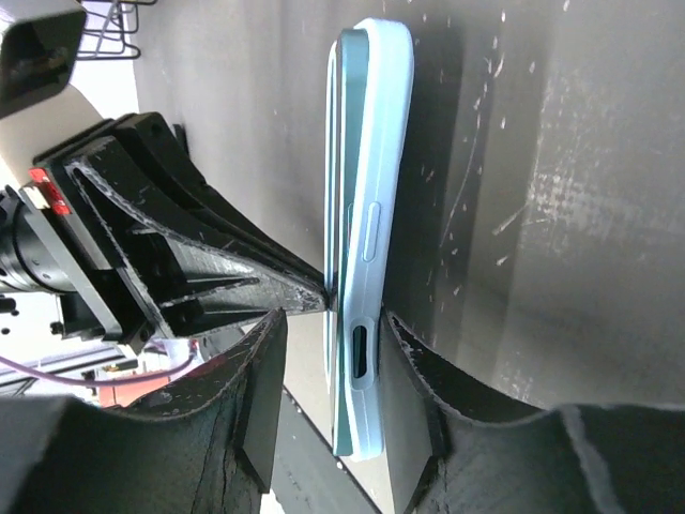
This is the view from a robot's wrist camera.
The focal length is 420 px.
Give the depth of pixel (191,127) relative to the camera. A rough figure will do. 42 cm.
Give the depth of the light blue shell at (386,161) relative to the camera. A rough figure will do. 12 cm.
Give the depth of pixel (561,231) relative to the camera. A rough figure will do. 11 cm.
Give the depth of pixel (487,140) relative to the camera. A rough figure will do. 12 cm.
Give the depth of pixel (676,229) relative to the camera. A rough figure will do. 9 cm.
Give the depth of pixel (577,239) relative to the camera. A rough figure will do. 11 cm.
